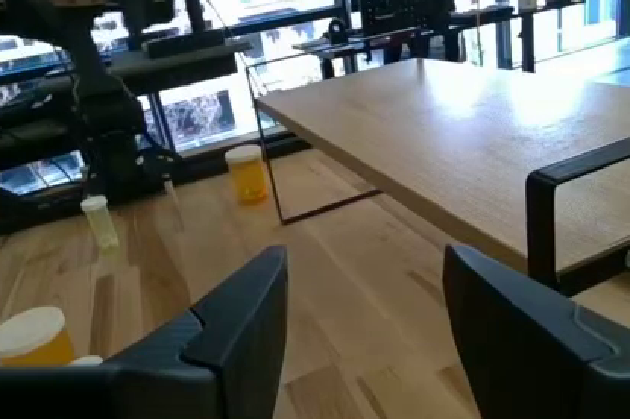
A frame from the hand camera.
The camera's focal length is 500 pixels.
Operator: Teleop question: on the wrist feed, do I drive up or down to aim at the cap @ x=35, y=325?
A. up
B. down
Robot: B
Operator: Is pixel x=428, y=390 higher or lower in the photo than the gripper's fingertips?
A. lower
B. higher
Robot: A
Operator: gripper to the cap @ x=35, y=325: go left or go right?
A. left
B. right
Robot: A
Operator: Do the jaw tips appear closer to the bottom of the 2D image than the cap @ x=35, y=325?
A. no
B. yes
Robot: A
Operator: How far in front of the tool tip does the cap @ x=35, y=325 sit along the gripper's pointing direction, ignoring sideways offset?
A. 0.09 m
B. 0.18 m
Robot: B
